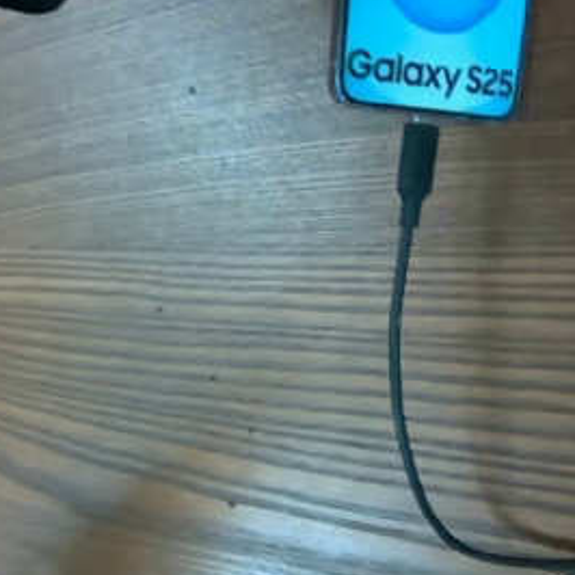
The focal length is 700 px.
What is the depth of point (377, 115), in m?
0.269
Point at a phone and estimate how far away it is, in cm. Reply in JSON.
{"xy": [429, 18], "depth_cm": 21.9}
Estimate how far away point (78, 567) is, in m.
0.399
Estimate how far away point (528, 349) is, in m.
0.254
